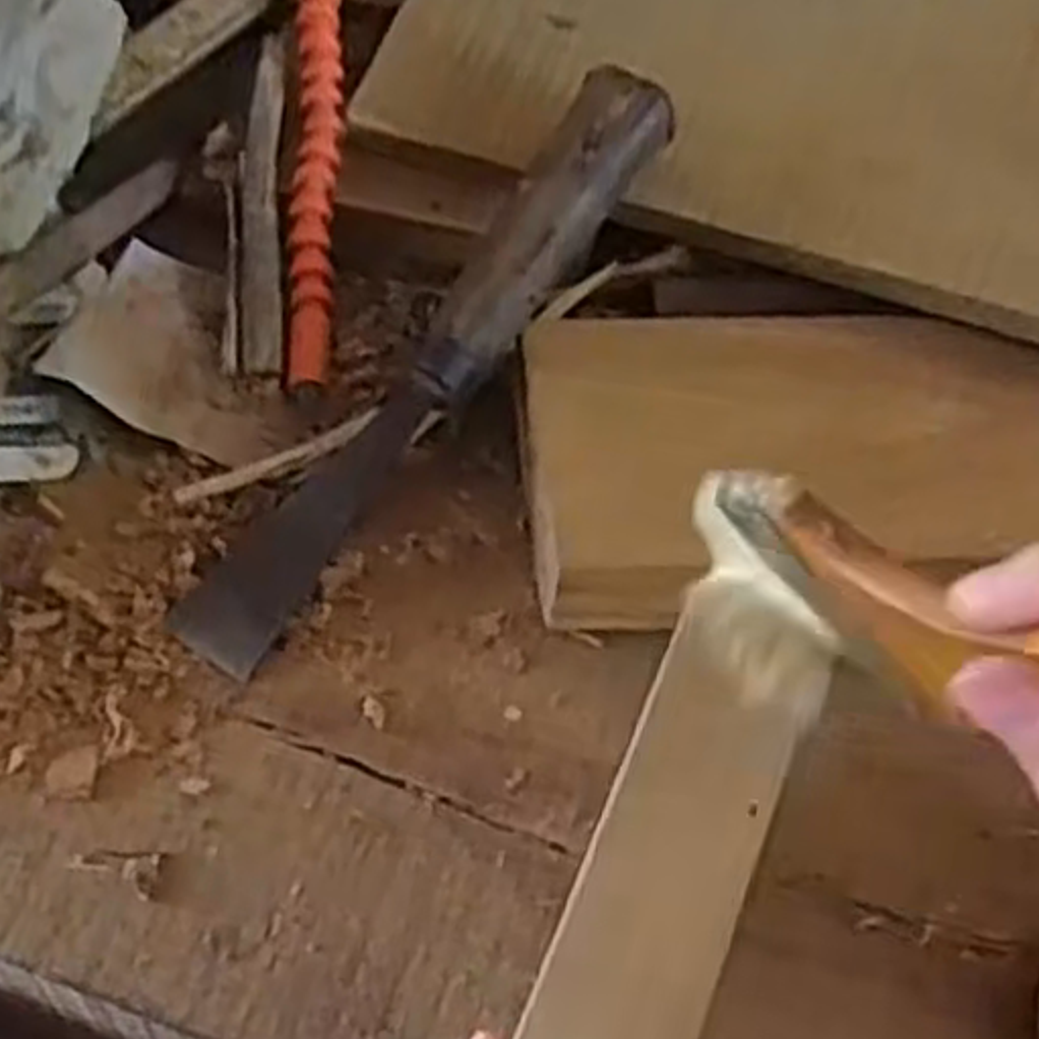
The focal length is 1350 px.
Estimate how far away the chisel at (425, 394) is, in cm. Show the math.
Edges: (652, 83), (205, 660)
Actual span ~ 25.1 cm
Apparent span = sqrt((652 - 205)**2 + (660 - 83)**2) = 730 px
Distance = focal length * actual span / apparent span = 1350 * 25.1 / 730 = 46.4 cm
